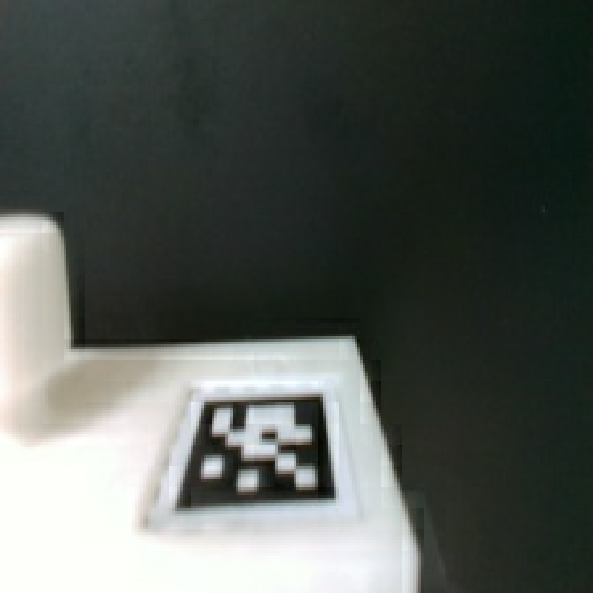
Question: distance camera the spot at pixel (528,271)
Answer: Around 103 mm.

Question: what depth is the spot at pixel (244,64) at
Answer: Around 92 mm.

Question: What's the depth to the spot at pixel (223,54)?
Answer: Around 92 mm.

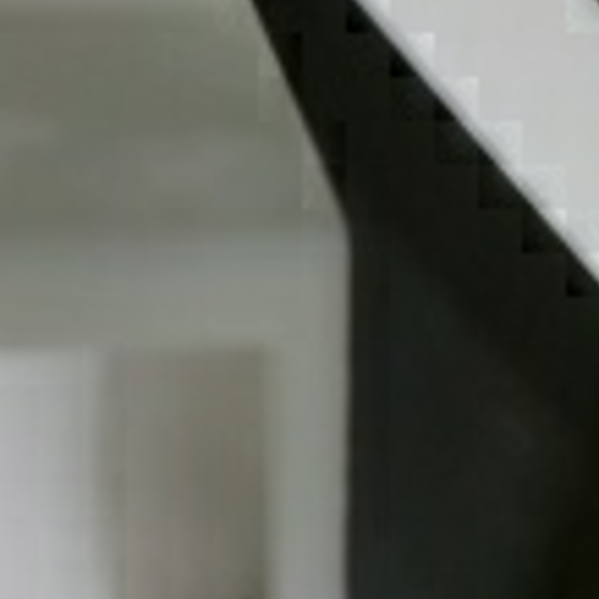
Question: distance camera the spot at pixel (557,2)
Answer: Around 150 mm.

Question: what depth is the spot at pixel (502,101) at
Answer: Around 153 mm.

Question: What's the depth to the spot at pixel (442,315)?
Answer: Around 186 mm.

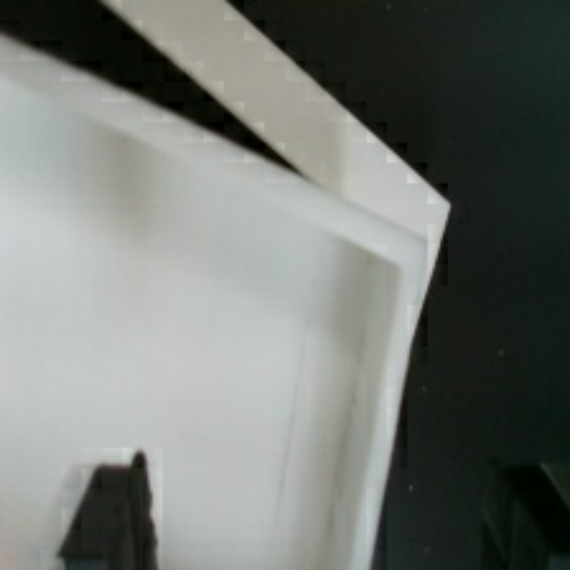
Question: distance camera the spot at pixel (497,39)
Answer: Around 192 mm.

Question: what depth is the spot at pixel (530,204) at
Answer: Around 199 mm.

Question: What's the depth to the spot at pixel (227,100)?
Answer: Around 163 mm.

